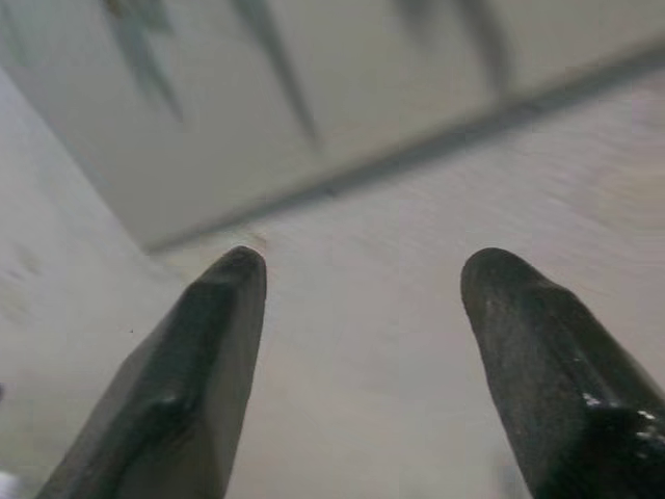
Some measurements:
Compute the depth of the spot at pixel x=532, y=71 in camera coordinates. (in centimetres)
=> 11.6 centimeters
Not the pixel distance, the real one: how far is the spot at pixel x=541, y=74 from the spot at pixel x=406, y=128 (centimetres)?
=> 4.2 centimeters
camera to the spot at pixel x=190, y=342 distance pls
(in centimetres)
=> 6.2 centimeters
I'm trying to tell which is farther from the camera, the spot at pixel x=376, y=22 or the spot at pixel x=539, y=406.
=> The spot at pixel x=376, y=22
Tell me the distance from the viewpoint to the spot at pixel x=406, y=128. (in centimetres)
=> 13.9 centimeters
how far away is the spot at pixel x=376, y=22 from the spot at pixel x=224, y=291
(in centimetres)
=> 9.8 centimeters
The spot at pixel x=224, y=291 or the spot at pixel x=541, y=74: which one is farther away from the camera?
=> The spot at pixel x=541, y=74
Report the point-to-point distance between the spot at pixel x=190, y=342 and the spot at pixel x=532, y=71. (in centimetres)
=> 11.3 centimeters
